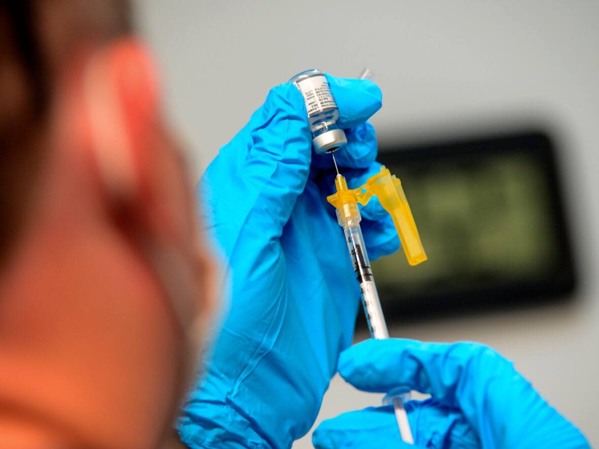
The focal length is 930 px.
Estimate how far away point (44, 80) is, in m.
0.187
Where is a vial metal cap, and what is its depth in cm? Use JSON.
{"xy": [329, 141], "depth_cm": 36.2}
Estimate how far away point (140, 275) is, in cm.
19.6
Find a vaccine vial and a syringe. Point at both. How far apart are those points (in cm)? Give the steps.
Vaccine vial: pixel (320, 111), depth ≈ 36.1 cm
Syringe: pixel (368, 286), depth ≈ 35.9 cm
Difference in the image plane ≈ 7.0 cm
Depth difference = 36.1 − 35.9 = 0.2 cm
Straight-line distance = √(difference in the image plane² + depth difference²) = √(7.0² + 0.2²) = 7.0 cm
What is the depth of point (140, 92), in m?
0.192
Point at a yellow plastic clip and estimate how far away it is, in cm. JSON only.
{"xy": [389, 203], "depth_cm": 35.2}
